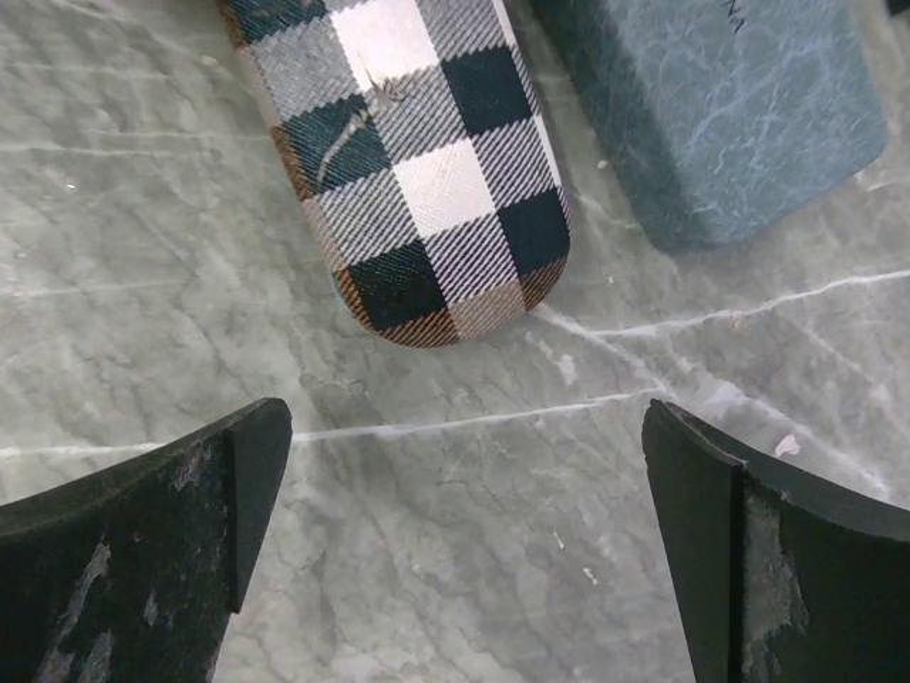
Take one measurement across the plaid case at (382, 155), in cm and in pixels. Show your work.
Physical size ≈ 5.8 cm
Edges: (295, 187), (535, 99)
Size in pixels = √((535 - 295)² + (187 - 99)²) = 256 px
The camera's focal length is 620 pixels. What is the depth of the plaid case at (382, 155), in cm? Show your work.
Distance = focal length × physical size / size in pixels = 620 × 5.8 / 256 = 14.0 cm
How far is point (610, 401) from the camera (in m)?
0.192
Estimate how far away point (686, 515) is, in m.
0.116
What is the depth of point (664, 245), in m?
0.182
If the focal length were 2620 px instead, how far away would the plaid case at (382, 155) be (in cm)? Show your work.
Distance = focal length × physical size / size in pixels = 2620 × 5.8 / 256 = 59.4 cm
